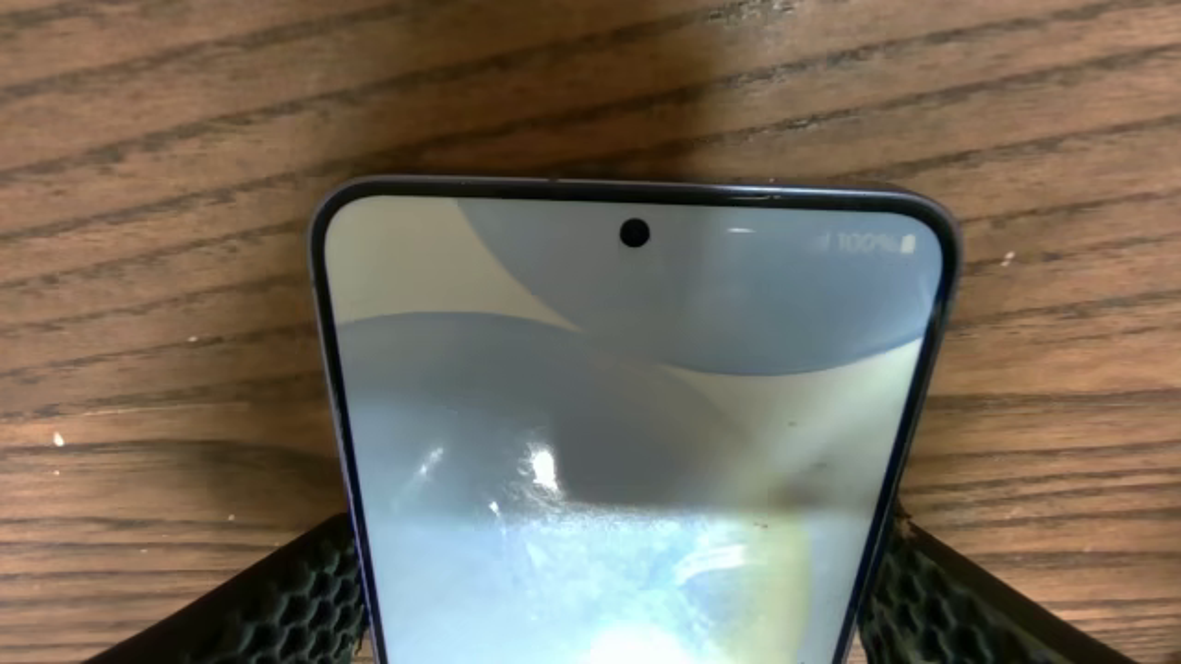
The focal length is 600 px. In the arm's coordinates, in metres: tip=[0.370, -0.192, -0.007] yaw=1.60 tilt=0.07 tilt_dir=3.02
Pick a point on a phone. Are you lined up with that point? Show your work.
Phone: at (630, 353)
Going straight down, the gripper lands at: (586, 545)
Offset right in the image ≈ 0.005 m
Offset up in the image ≈ 0.035 m
Image right, in the arm's axes = (cos(yaw), sin(yaw)) = (cos(1.60), sin(1.60)) = (-0.029, 1.000)
Image up, in the arm's axes = (-sin(yaw), cos(yaw)) = (-1.000, -0.029)
Move = offset right * image right + offset up * image up = 0.005 * (-0.029, 1.000) + 0.035 * (-1.000, -0.029) = (-0.035, 0.004) m
Target = tip + move = (0.370, -0.192) + (-0.035, 0.004) = (0.335, -0.188) m
Distance to move = sqrt((-0.035)^2 + 0.004^2) = 0.035 m
Lined up (within 0.02 m)? 0.035 >= 0.02, so no
